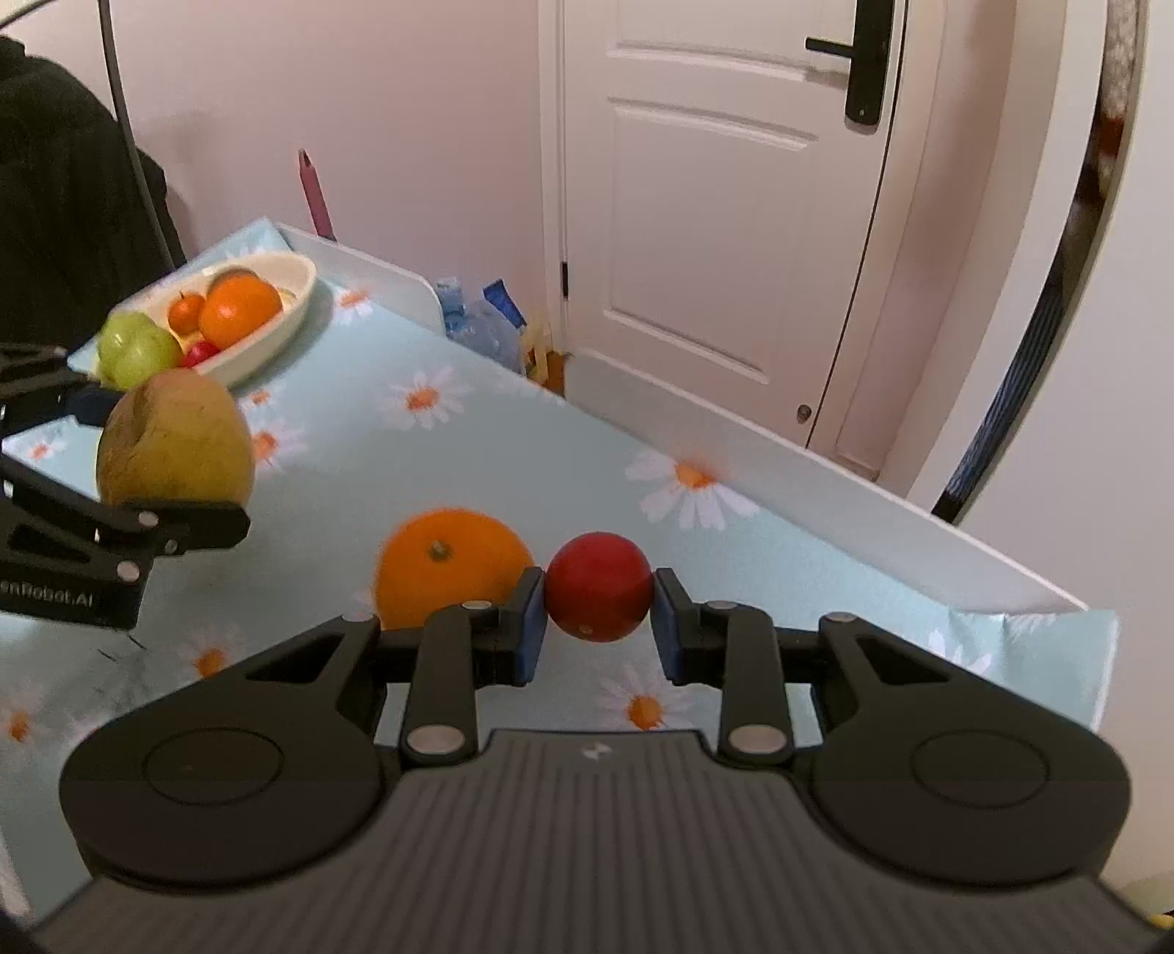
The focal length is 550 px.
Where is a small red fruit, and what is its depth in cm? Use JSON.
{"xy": [601, 577], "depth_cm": 13.0}
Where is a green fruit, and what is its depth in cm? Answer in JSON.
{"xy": [152, 349], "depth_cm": 25.7}
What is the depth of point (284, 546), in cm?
21.9
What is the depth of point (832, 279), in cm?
98.0
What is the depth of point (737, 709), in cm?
6.5
